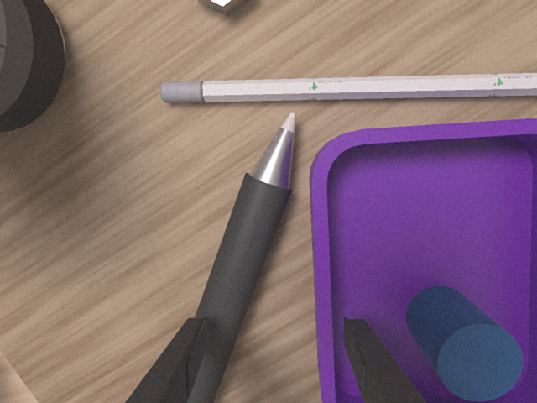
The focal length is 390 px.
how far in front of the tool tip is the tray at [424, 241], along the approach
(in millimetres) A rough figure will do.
approximately 17 mm

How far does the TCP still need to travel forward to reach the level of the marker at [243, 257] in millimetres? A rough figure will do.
approximately 6 mm

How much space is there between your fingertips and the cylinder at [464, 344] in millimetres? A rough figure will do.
approximately 54 mm

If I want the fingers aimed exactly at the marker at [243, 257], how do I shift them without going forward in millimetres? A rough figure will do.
10 mm left, 22 mm up

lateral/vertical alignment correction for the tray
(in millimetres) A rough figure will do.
51 mm right, 24 mm up

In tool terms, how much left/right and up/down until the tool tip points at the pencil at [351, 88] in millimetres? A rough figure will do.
24 mm right, 75 mm up

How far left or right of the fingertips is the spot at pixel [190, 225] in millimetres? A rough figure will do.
31 mm left

